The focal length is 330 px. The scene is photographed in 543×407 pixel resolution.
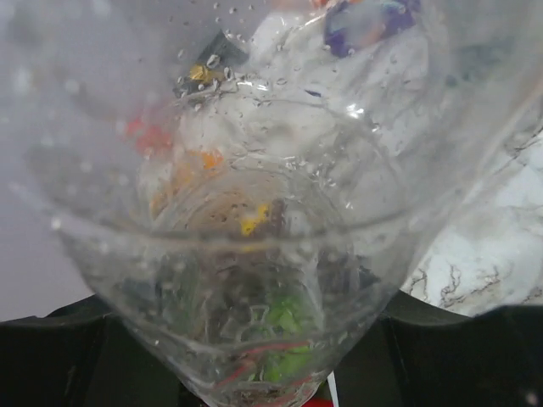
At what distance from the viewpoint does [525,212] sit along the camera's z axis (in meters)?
0.263

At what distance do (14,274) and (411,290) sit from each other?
0.489 metres

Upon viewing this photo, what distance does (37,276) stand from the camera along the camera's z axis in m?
0.440

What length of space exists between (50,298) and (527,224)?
0.544 m

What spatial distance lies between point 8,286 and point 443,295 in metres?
0.519

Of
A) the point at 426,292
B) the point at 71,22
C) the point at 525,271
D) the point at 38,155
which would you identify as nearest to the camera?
the point at 525,271

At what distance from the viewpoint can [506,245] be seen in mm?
266

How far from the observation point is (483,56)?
1.512 ft

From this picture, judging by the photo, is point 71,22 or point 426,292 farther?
point 71,22

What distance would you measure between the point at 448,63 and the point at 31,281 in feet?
2.191

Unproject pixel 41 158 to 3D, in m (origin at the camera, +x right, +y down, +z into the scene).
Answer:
(-0.436, -0.091, 0.616)

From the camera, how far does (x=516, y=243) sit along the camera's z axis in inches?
10.28

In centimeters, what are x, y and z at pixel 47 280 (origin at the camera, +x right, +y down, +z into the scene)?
(-30.5, 9.8, 44.2)

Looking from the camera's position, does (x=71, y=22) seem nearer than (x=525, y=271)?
No

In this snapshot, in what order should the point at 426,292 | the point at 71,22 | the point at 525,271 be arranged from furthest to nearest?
the point at 71,22 → the point at 426,292 → the point at 525,271

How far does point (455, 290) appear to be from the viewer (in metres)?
0.280

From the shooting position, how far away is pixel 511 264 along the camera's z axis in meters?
0.260

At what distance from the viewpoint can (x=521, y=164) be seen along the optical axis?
273mm

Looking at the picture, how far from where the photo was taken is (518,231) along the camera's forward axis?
0.861 feet

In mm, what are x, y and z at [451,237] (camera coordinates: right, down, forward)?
(158, 27, 293)

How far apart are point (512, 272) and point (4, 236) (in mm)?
571

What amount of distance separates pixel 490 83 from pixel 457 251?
0.981 ft
